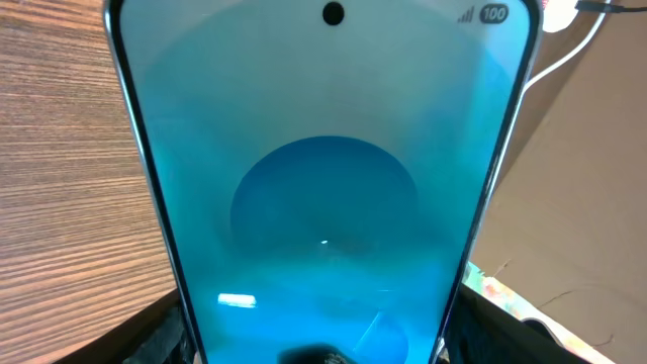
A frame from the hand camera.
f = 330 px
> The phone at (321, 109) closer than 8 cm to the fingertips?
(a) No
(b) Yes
b
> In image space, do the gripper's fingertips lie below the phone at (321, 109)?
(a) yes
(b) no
a
